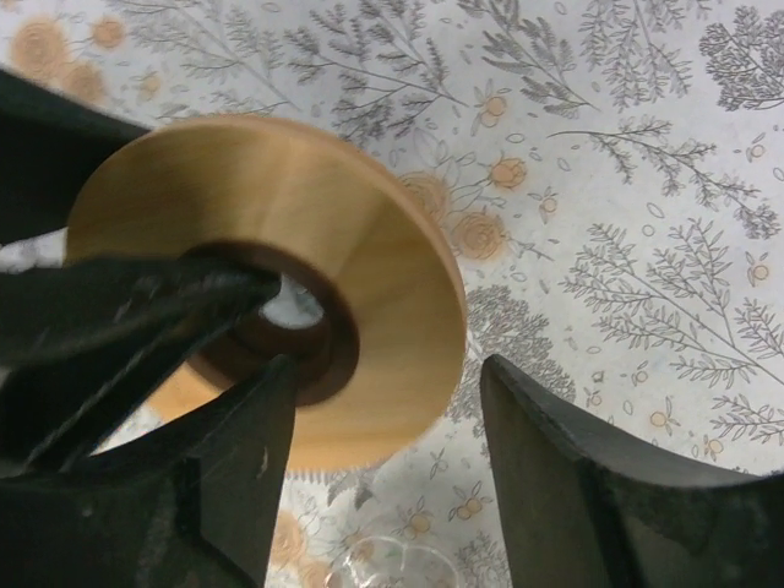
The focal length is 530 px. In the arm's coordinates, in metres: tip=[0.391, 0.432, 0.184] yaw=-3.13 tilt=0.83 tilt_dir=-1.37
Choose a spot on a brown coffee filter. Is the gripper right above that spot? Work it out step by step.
Brown coffee filter: at (246, 189)
Where the gripper would land: (388, 365)
Gap right in the picture ≈ -0.028 m
Gap up in the picture ≈ 0.046 m
Picture right, in the arm's axes = (cos(yaw), sin(yaw)) = (cos(-3.13), sin(-3.13)) = (-1.000, -0.012)
Picture up, in the arm's axes = (-sin(yaw), cos(yaw)) = (0.012, -1.000)
Move = gap right * picture right + gap up * picture up = -0.028 * (-1.000, -0.012) + 0.046 * (0.012, -1.000) = (0.029, -0.046) m
Goal = tip + move = (0.391, 0.432) + (0.029, -0.046) = (0.420, 0.386) m
Distance to move = sqrt(0.029^2 + (-0.046)^2) = 0.054 m
Lined up (within 0.02 m)? 0.054 >= 0.02, so no
